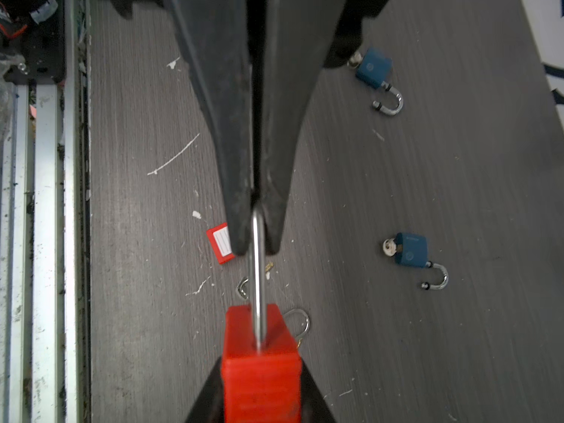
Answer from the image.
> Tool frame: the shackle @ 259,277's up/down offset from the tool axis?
The shackle @ 259,277 is 4.3 centimeters up.
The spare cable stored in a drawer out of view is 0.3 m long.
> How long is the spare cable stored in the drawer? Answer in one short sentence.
The spare cable is 0.3 m long.
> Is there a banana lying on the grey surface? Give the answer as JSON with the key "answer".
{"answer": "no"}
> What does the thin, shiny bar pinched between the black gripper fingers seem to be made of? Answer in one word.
Metal
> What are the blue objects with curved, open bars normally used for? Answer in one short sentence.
They are padlocks, used to lock things shut.
